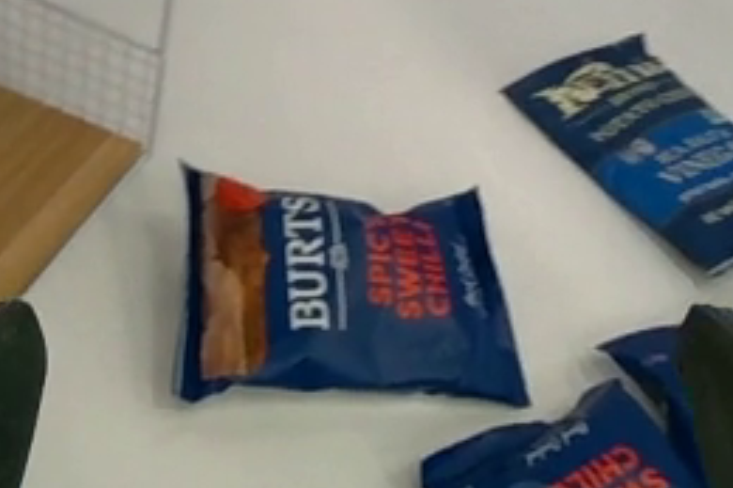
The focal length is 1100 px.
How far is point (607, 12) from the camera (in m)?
0.953
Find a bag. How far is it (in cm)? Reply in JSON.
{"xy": [311, 294], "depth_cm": 55.5}
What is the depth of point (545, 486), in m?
0.508
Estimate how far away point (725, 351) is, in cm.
13.4
